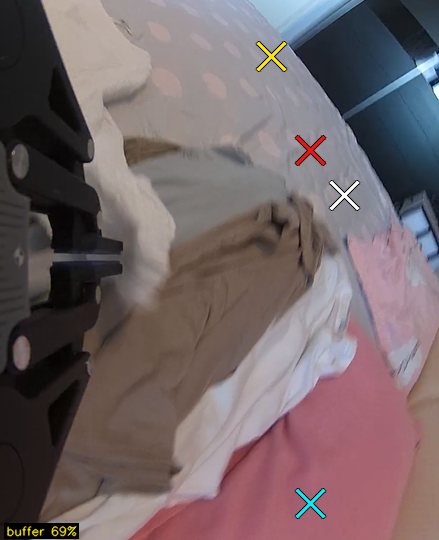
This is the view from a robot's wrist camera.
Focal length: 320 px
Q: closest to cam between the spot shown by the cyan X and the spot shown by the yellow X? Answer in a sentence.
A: The nearer one is the spot shown by the cyan X.
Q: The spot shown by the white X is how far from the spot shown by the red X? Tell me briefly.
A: About 6.7 inches apart.
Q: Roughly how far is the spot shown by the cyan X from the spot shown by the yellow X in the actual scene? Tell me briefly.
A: ~49.4 inches
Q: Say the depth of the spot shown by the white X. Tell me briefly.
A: 35.3 inches from the camera.
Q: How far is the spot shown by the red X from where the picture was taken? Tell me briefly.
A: Maybe 33.0 inches.
